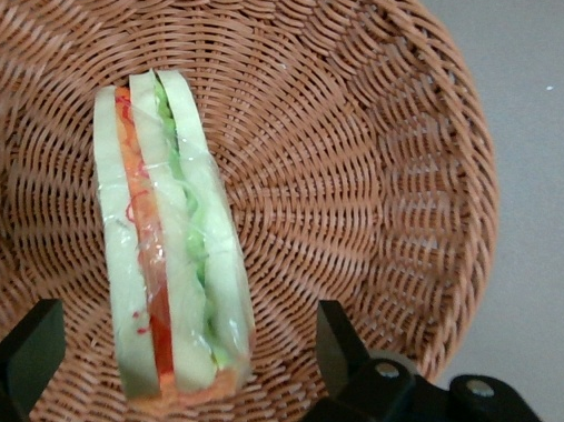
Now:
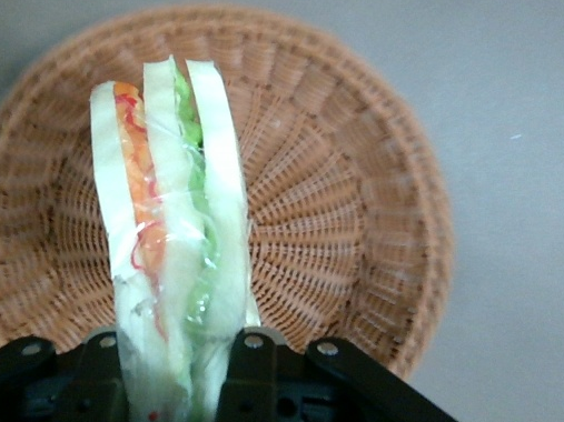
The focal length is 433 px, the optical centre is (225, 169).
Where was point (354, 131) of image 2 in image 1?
[377, 71]
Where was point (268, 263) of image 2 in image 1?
[273, 235]
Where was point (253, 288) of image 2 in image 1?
[247, 263]
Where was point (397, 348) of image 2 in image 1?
[431, 330]
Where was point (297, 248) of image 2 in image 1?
[307, 215]
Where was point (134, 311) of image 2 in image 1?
moved
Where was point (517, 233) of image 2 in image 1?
[553, 201]
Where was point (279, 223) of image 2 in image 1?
[287, 185]
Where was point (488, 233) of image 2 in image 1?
[521, 201]
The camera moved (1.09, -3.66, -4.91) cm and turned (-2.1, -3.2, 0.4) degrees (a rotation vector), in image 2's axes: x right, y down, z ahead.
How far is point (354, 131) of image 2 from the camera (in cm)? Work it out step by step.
Same point in image 1: (377, 71)
Lens distortion: small
Corrected for the turn = (377, 71) rotated by (2.1, 3.2, -0.4) degrees = (406, 51)
Shift in y = 51 - 131 = -80 px
Pixels from centre = 51 - 169 = -118 px
Depth = (focal length · move down - pixels from centre · move ahead) / shift = (433 · (-3.66) - (-118) · (-4.91)) / (-80) = (-1584.78 - 579.38) / (-80) = -2164.16 / (-80) = 27.1 cm
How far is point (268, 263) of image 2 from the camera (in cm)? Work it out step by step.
Same point in image 1: (273, 235)
Lens distortion: small
Corrected for the turn = (273, 235) rotated by (2.1, 3.2, -0.4) degrees = (298, 219)
Shift in y = 219 - 263 = -44 px
Pixels from centre = 219 - 169 = 50 px
Depth = (focal length · move down - pixels from centre · move ahead) / shift = (433 · (-3.66) - 50 · (-4.91)) / (-44) = (-1584.78 - (-245.5)) / (-44) = -1339.28 / (-44) = 30.4 cm
